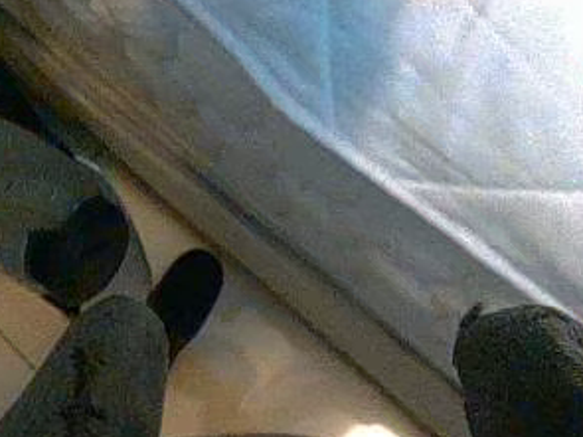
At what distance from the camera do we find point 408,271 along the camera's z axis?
0.42 metres

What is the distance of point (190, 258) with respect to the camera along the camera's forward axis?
0.85m

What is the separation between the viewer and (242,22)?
357 millimetres

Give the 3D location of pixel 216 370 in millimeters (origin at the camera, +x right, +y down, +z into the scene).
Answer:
(-81, 165, 855)

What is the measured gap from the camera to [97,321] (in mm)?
90

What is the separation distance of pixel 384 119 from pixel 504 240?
0.224ft

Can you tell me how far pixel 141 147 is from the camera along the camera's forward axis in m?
0.75

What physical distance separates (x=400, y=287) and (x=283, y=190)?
8.8cm

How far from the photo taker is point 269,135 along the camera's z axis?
425 mm

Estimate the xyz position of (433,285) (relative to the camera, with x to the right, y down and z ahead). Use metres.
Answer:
(0.074, 0.035, 0.417)

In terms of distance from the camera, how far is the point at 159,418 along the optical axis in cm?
9.2

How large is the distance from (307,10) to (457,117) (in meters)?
0.08

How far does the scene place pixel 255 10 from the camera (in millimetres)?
351

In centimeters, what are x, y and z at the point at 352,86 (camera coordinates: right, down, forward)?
(2.5, -5.4, 33.3)

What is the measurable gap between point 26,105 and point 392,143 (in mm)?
574

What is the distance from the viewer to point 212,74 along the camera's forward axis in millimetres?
422

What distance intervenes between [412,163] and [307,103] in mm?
54

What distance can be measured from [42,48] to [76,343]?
0.67 metres
